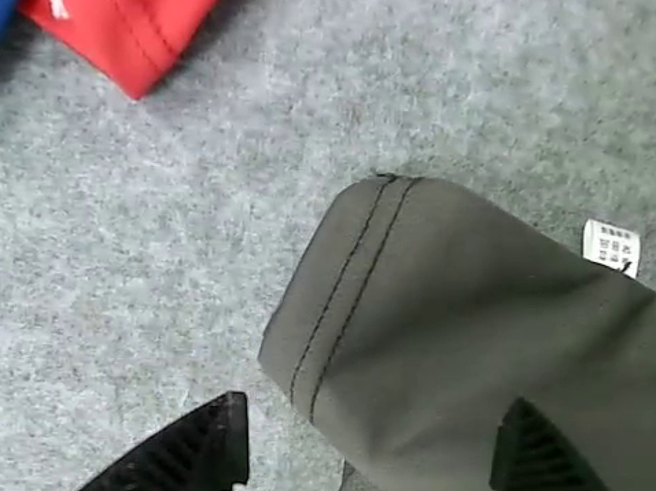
What's the minimum gripper opening that fits around the small white tag near x=607, y=244? (in cm) -> 1.0
Estimate depth: the small white tag near x=607, y=244. (in cm) -> 16.6
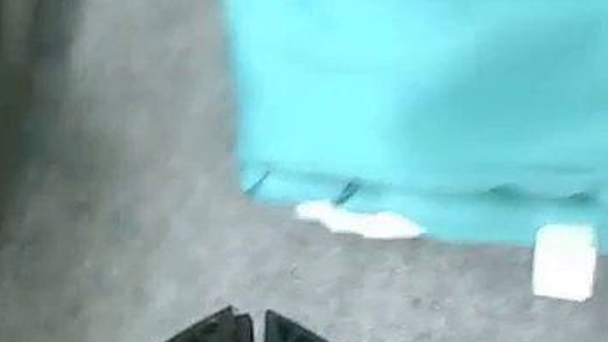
Estimate depth: the teal shirt. (in cm) -> 20.5
